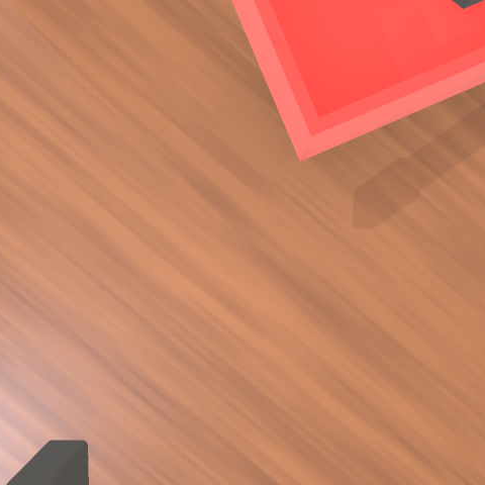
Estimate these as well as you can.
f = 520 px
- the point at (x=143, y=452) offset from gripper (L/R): left 6.3 centimetres
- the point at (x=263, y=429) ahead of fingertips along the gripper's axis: 9.7 centimetres
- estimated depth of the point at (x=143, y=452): 20.9 centimetres
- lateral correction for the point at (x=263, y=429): left 1.5 centimetres
